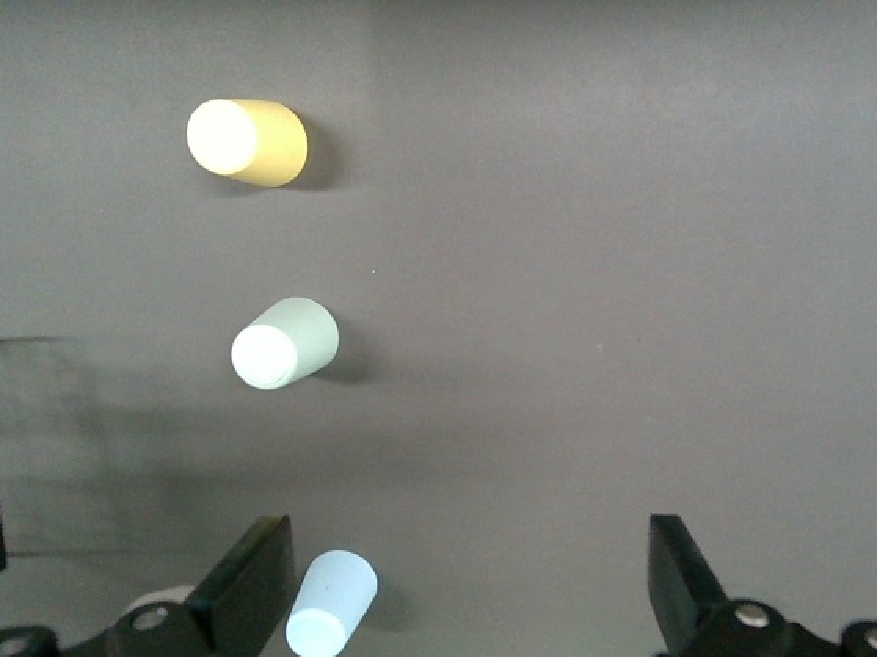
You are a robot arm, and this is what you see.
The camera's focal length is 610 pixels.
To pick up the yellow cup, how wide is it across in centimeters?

6.5 centimetres.

